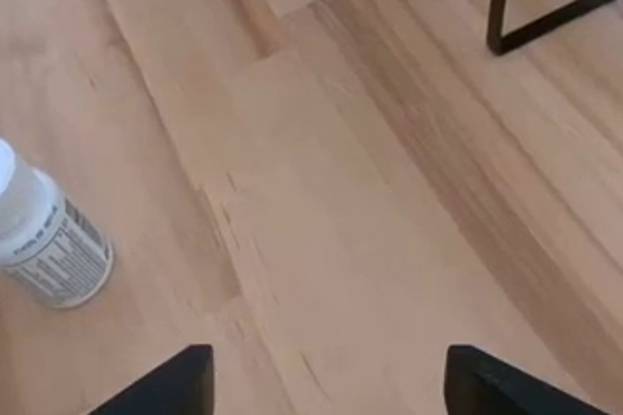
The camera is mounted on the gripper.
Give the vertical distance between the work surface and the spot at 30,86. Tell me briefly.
Its height is 0.000 m.
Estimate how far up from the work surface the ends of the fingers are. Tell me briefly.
The tips are 0.180 m up.
